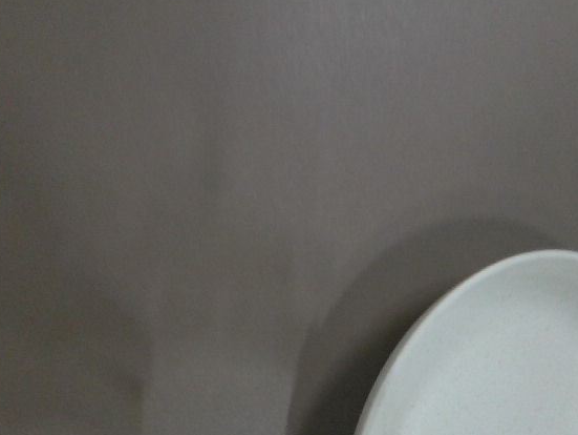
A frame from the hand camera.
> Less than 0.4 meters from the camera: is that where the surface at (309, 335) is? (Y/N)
Y.
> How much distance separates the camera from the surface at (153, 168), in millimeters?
165 millimeters.
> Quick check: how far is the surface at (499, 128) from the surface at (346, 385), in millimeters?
134 millimeters.
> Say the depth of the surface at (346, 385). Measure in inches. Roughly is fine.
7 inches.
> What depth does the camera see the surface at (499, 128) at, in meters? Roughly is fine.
0.22 meters.
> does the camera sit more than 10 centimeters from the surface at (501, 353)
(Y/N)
Y.
